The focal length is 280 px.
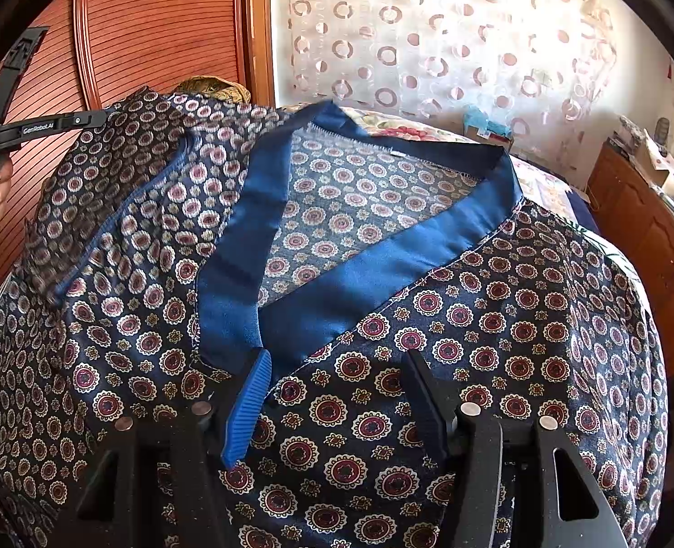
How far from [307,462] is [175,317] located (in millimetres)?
112

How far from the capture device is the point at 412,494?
10.0 centimetres

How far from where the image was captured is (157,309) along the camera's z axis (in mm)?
152

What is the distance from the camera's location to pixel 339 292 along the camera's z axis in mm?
161

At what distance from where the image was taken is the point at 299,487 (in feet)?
0.340

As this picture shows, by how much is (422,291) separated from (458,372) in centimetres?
5.5

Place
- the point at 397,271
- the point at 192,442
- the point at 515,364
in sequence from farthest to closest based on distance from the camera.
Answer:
the point at 397,271
the point at 515,364
the point at 192,442

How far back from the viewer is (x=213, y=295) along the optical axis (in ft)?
0.519

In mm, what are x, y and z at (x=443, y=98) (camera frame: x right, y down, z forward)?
(677, -1127, 1476)

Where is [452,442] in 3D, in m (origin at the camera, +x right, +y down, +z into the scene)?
(0.033, 0.047, 0.065)

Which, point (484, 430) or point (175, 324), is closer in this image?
point (484, 430)

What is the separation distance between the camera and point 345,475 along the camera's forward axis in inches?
4.26

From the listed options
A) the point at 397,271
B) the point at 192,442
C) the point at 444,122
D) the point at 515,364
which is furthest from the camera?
the point at 444,122

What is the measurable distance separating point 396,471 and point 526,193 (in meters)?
1.038

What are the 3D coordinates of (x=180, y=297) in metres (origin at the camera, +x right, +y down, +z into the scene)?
(-0.097, 0.014, 0.157)

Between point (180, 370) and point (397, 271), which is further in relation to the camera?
point (397, 271)

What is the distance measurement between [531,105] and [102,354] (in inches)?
80.58

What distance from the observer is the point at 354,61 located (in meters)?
1.509

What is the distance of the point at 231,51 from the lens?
2.696 ft

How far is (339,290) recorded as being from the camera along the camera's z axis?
6.36 inches

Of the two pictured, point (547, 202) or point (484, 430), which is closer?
point (484, 430)

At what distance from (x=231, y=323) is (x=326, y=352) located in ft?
0.184

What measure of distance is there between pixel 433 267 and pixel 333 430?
120mm
